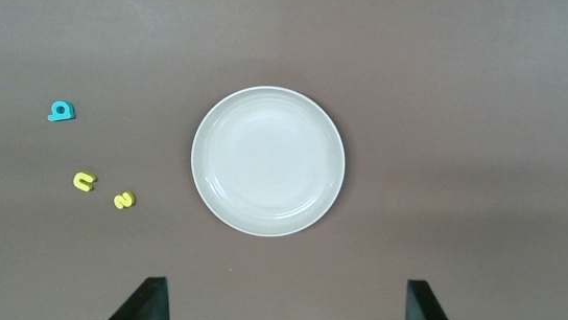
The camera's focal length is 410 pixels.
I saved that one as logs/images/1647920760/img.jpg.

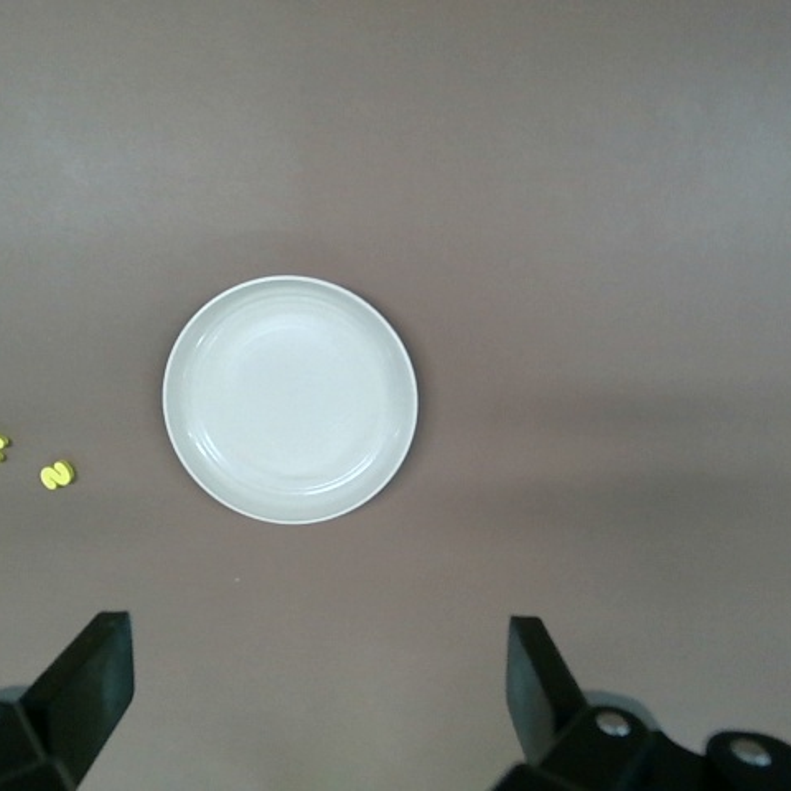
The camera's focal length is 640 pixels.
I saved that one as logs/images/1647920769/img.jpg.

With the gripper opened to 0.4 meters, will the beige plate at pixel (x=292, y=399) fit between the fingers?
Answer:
Yep.
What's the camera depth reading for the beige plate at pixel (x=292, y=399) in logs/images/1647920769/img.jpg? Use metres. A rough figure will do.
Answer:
0.52
